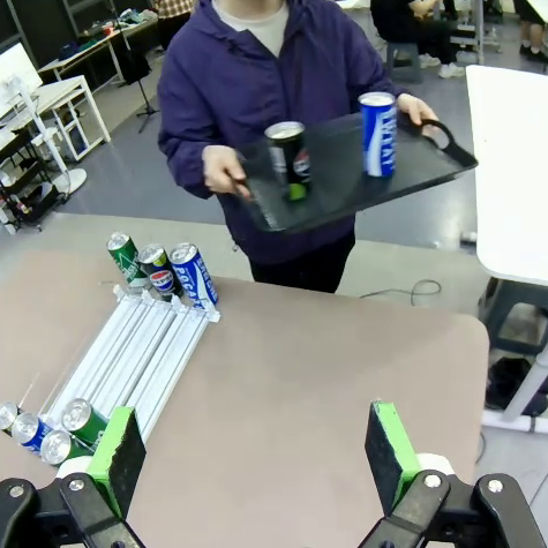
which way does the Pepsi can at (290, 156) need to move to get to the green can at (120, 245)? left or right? Left.
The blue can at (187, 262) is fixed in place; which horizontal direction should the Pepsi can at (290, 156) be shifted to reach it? Left.
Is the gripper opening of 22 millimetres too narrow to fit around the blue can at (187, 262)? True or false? True.
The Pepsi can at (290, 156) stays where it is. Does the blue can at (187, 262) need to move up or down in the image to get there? Up.
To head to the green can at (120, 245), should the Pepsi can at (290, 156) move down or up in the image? Down.
